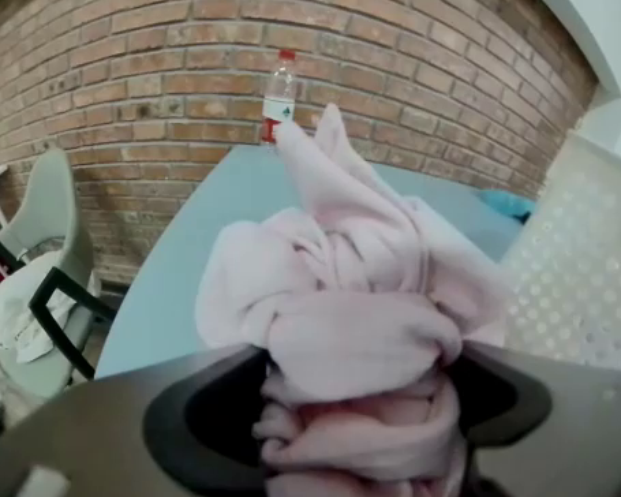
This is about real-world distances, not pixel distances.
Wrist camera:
Prompt: What's the length of the vector from the spot at (x=509, y=191) to the spot at (x=239, y=355)?
Response: About 1006 mm.

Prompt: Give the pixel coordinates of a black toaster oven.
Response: The camera can't see the black toaster oven from here.

Prompt: Give a pixel on the twisted pink garment, and its distance along the optical axis in millimeters.
Response: (x=350, y=313), 65 mm

